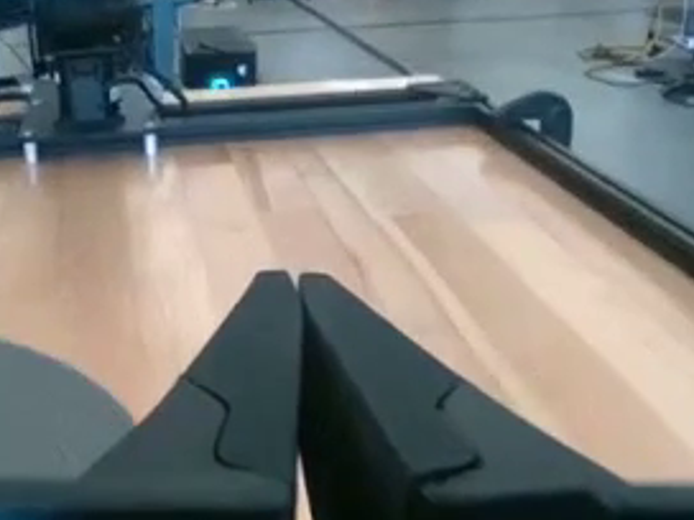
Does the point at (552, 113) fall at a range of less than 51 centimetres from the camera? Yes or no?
No
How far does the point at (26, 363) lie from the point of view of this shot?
Its depth is about 43.1 centimetres.
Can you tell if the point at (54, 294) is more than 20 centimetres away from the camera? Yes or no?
Yes
